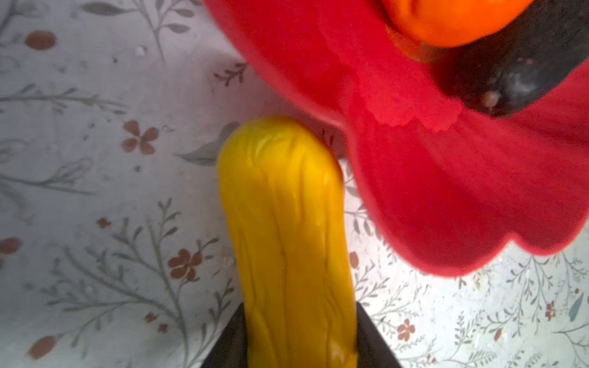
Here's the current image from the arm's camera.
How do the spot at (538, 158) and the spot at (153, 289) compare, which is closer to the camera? the spot at (153, 289)
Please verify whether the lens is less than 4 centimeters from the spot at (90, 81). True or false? false
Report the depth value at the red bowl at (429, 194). about 10.5 centimeters
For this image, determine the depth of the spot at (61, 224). about 8.0 centimeters
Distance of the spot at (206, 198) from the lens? about 9.6 centimeters
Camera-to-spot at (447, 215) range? about 9.7 centimeters
